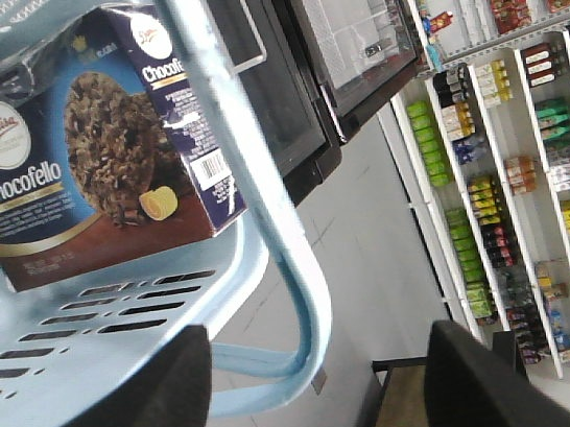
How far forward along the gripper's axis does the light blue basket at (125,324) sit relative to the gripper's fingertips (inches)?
5.4 inches
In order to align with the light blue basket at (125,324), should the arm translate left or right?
Left
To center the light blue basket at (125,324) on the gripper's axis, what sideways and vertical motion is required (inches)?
Left: 4.0 inches; down: 3.0 inches
